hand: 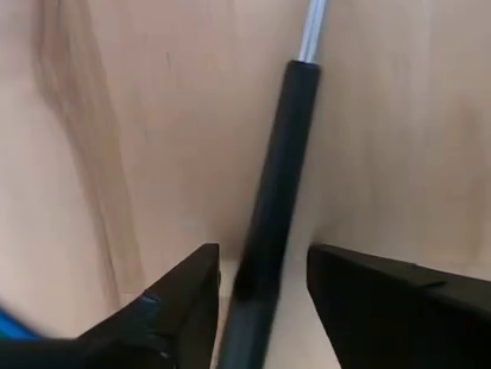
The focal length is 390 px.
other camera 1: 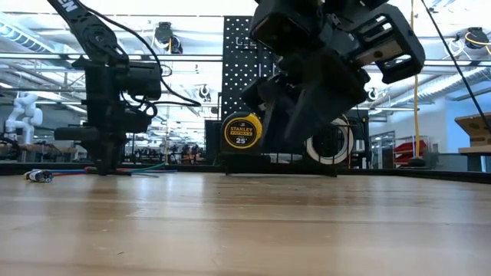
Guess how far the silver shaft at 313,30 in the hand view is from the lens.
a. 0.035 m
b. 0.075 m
b

